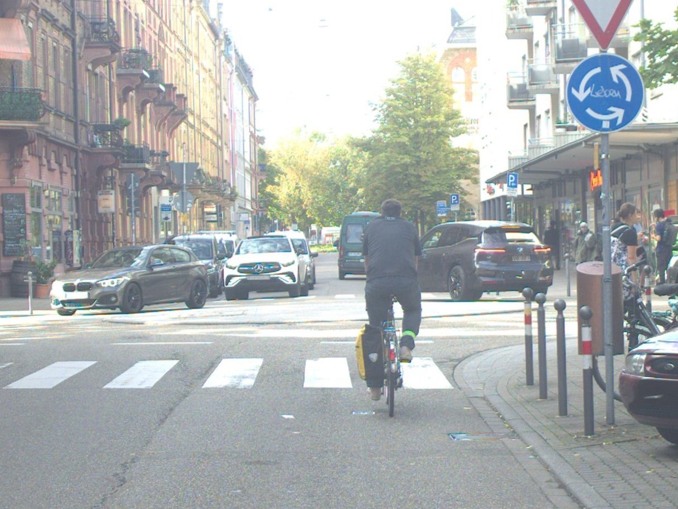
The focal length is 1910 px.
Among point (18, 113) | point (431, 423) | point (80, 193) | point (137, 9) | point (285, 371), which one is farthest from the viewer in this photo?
point (137, 9)

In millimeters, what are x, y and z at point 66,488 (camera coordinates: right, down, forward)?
(-1680, 1432, 11755)

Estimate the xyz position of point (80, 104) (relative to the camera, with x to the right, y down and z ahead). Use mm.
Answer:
(-7841, -4507, 57959)

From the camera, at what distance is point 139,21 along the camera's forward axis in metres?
74.4

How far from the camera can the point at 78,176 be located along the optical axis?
57.5 metres

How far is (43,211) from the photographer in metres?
50.1

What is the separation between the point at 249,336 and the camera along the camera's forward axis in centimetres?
2727

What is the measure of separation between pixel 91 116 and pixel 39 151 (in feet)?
32.8

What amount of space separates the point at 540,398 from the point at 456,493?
5918mm

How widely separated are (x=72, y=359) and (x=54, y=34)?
30.4 metres

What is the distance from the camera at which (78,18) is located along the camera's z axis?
57965mm

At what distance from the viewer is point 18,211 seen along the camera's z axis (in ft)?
163

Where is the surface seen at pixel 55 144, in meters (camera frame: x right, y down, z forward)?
(-7.69, -2.96, 51.83)

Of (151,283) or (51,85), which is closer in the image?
(151,283)

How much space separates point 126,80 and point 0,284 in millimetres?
20965

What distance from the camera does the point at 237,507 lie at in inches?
431

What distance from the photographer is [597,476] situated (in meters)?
12.1

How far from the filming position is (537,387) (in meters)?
18.5

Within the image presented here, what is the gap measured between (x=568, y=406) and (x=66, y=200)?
40.0m

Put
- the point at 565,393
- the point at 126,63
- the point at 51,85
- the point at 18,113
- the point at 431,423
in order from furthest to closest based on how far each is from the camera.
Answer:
1. the point at 126,63
2. the point at 51,85
3. the point at 18,113
4. the point at 565,393
5. the point at 431,423

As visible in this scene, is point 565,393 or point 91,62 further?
point 91,62

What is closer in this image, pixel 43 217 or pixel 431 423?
pixel 431 423

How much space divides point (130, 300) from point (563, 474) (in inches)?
1046
